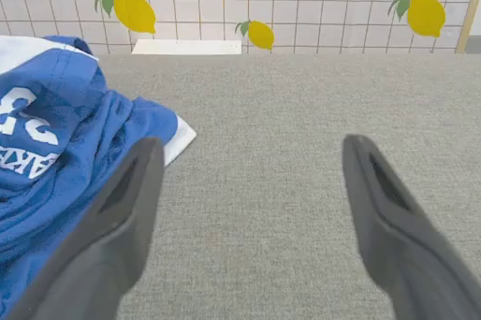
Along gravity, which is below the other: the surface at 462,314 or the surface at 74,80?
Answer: The surface at 74,80
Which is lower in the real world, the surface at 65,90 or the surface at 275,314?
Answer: The surface at 275,314
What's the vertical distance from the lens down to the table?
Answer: 19.3 cm
